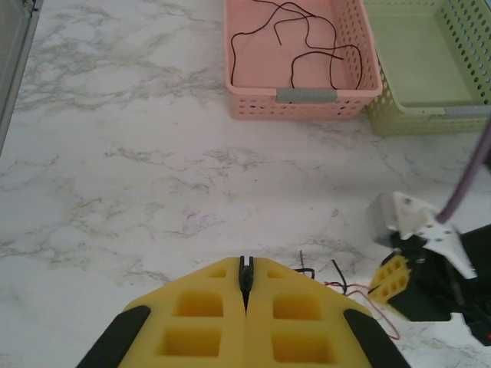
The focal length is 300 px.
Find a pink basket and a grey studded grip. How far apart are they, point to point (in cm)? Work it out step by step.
Pink basket: at (263, 93), depth ≈ 38.1 cm
Grey studded grip: at (285, 95), depth ≈ 38.0 cm
Gap across the image ≈ 2.8 cm
Depth gap = 38.1 − 38.0 = 0.1 cm
Distance = √(gap across the image² + depth gap²) = √(2.8² + 0.1²) = 2.8 cm
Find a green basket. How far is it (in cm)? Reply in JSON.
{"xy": [433, 44], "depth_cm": 54.2}
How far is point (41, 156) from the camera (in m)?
0.417
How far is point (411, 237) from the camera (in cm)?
22.3
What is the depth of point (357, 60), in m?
0.460
